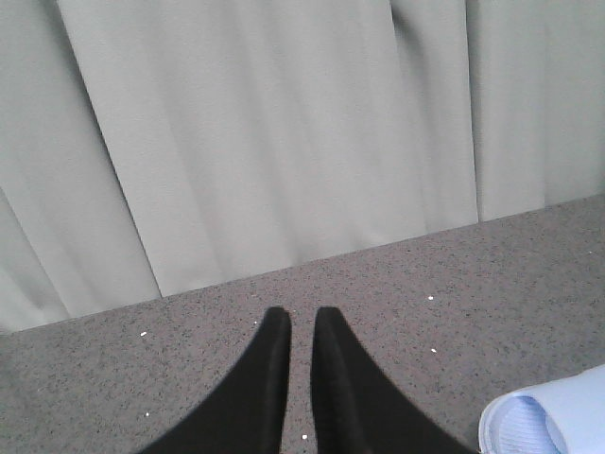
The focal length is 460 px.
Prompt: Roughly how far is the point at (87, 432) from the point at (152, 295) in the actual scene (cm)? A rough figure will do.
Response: 19

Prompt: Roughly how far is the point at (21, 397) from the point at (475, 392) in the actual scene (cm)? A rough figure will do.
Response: 46

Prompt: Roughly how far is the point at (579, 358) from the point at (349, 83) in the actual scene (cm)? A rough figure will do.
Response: 35

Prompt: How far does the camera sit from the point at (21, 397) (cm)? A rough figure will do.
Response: 50

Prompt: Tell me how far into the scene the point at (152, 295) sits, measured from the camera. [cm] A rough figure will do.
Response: 61

